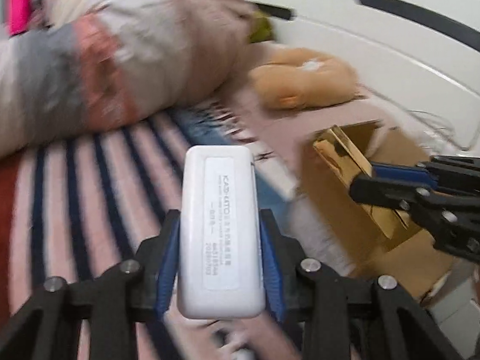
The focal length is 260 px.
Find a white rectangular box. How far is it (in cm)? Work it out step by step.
Location: (219, 227)
Edges: (180, 232), (260, 232)
Size in the image = 260 - 180 = 80 px
Physical size ≈ 3.3 cm
Distance from the camera = focal length * physical size / size in the image = 260 * 3.3 / 80 = 10.7 cm
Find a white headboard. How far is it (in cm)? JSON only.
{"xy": [413, 22], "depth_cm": 54.0}
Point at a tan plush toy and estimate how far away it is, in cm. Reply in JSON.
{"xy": [306, 82], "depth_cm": 55.6}
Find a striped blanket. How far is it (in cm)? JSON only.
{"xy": [7, 244], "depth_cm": 28.5}
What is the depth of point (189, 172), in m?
0.119
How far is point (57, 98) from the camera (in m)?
0.453
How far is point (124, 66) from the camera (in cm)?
49.9
